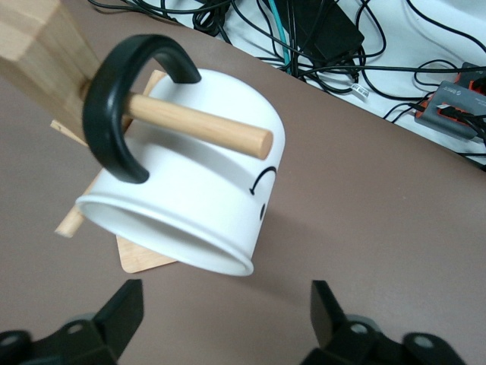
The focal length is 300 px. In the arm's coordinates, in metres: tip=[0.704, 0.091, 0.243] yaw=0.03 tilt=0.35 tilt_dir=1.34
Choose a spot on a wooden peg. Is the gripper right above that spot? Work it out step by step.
Wooden peg: at (197, 125)
Where the gripper would land: (222, 277)
Error right in the picture ≈ -0.012 m
Error up in the picture ≈ 0.063 m
Picture right, in the arm's axes = (cos(yaw), sin(yaw)) = (cos(0.03), sin(0.03)) = (1.000, 0.030)
Picture up, in the arm's axes = (-sin(yaw), cos(yaw)) = (-0.030, 1.000)
Move = error right * picture right + error up * picture up = -0.012 * (1.000, 0.030) + 0.063 * (-0.030, 1.000) = (-0.014, 0.063) m
Goal = tip + move = (0.704, 0.091) + (-0.014, 0.063) = (0.690, 0.154) m
Distance to move = sqrt((-0.014)^2 + 0.063^2) = 0.065 m
Lined up (within 0.02 m)? 0.065 >= 0.02, so no
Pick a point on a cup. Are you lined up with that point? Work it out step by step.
Cup: at (197, 205)
Where the gripper would land: (222, 277)
Error right in the picture ≈ -0.014 m
Error up in the picture ≈ 0.041 m
Picture right, in the arm's axes = (cos(yaw), sin(yaw)) = (cos(0.03), sin(0.03)) = (1.000, 0.030)
Picture up, in the arm's axes = (-sin(yaw), cos(yaw)) = (-0.030, 1.000)
Move = error right * picture right + error up * picture up = -0.014 * (1.000, 0.030) + 0.041 * (-0.030, 1.000) = (-0.015, 0.041) m
Goal = tip + move = (0.704, 0.091) + (-0.015, 0.041) = (0.689, 0.132) m
Distance to move = sqrt((-0.015)^2 + 0.041^2) = 0.044 m
Lined up (within 0.02 m)? 0.044 >= 0.02, so no
